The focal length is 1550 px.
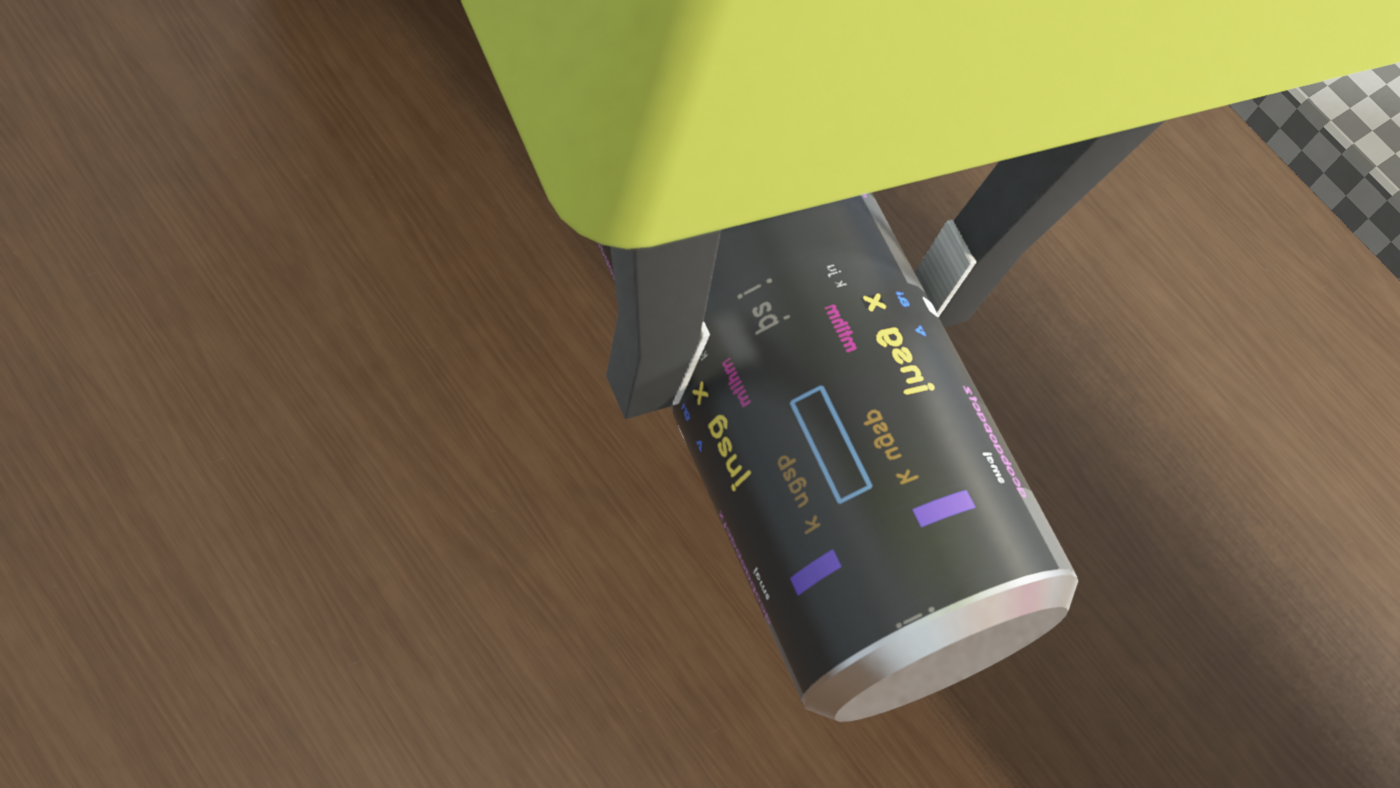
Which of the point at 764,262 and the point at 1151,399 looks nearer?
the point at 764,262

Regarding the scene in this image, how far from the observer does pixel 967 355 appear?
1413mm

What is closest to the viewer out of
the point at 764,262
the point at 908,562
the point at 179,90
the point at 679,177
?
the point at 679,177

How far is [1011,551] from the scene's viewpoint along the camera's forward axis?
10.05 inches

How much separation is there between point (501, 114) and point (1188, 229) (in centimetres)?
68.5

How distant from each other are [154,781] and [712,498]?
932mm

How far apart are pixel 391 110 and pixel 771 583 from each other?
120.7 cm

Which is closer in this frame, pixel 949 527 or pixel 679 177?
pixel 679 177

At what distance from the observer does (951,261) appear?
0.943 feet

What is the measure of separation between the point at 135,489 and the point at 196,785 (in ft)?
0.77

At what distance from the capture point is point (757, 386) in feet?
0.88

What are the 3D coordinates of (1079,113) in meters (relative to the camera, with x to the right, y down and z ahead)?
(0.047, -0.035, 0.193)

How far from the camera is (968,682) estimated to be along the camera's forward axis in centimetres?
126.2

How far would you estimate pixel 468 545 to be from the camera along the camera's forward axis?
1224mm

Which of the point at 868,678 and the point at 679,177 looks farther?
the point at 868,678

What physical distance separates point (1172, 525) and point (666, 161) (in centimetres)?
129.1

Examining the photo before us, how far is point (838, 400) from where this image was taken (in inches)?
10.36

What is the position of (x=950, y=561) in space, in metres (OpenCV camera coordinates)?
(0.041, 0.027, 0.252)

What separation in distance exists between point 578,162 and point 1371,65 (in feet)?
0.40

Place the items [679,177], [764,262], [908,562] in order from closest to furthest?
1. [679,177]
2. [908,562]
3. [764,262]

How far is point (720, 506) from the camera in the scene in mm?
279

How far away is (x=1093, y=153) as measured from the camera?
257 mm

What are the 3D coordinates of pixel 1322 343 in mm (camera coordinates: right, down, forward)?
(607, -49, 1510)
